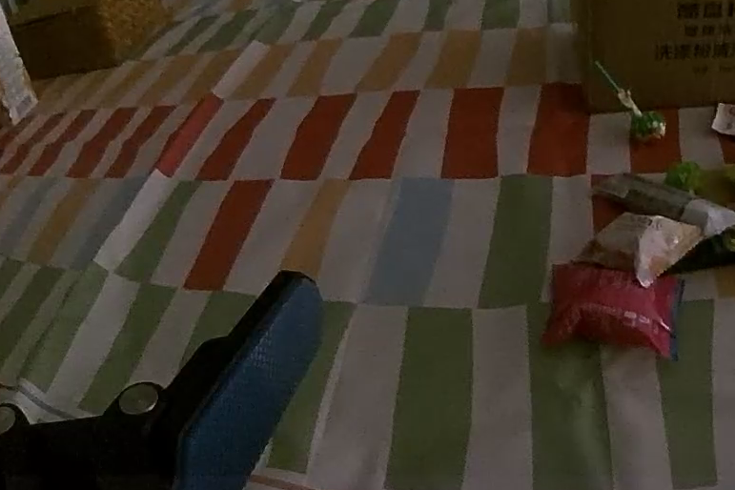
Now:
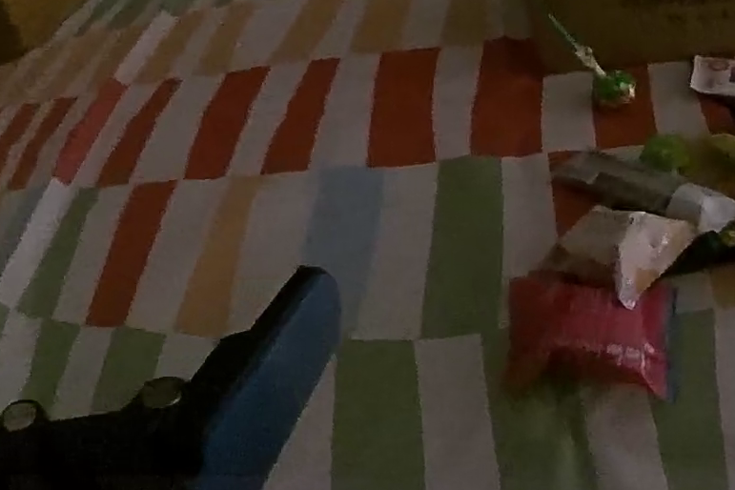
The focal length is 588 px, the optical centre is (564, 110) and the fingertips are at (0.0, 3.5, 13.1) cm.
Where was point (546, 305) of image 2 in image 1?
[579, 283]
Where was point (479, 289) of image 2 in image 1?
[528, 272]
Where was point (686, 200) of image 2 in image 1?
[696, 211]
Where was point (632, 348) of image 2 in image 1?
[644, 316]
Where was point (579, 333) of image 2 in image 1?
[603, 302]
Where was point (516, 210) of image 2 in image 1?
[561, 215]
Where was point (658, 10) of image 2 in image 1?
[686, 62]
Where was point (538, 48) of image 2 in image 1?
[586, 91]
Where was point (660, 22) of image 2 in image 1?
[687, 72]
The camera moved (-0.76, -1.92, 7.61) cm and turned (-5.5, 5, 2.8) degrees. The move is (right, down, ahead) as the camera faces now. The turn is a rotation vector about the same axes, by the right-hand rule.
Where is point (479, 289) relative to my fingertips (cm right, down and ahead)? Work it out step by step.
Same point in image 1: (528, 272)
Lens distortion: small
With the camera's turn undone = (528, 272) rotated by (5.5, -5, -2.8) degrees = (484, 217)
Disparity in y = 217 − 289 = -72 px
Pixels from centre = 217 − 110 = 107 px
Depth = (focal length × move down − pixels from centre × move ahead) / disparity = (588 × (-1.92) − 107 × 7.61) / (-72) = (-1128.96 − 814.27) / (-72) = -1943.23 / (-72) = 27.0 cm
Right of the camera ≈ -4.0 cm
Down from the camera ≈ 8.5 cm
From the fingertips = (right, down, depth) − fingertips = (-4.0, 8.5, 27.0) − (0.0, 3.5, 13.1) = (-4.0, 5.0, 13.9) cm
Between the fingers? no
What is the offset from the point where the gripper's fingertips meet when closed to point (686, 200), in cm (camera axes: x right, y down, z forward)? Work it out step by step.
Same point in image 1: (696, 211)
Lens distortion: small
With the camera's turn undone = (696, 211) rotated by (5.5, -5, -2.8) degrees = (645, 147)
Disparity in y = 147 − 200 = -53 px
Pixels from centre = 147 − 110 = 37 px
Depth = (focal length × move down − pixels from centre × move ahead) / disparity = (588 × (-1.92) − 37 × 7.61) / (-53) = (-1128.96 − 281.57) / (-53) = -1410.53 / (-53) = 26.6 cm
Right of the camera ≈ 5.7 cm
Down from the camera ≈ 4.2 cm
From the fingertips = (right, down, depth) − fingertips = (5.7, 4.2, 26.6) − (0.0, 3.5, 13.1) = (5.7, 0.7, 13.5) cm
Between the fingers? no
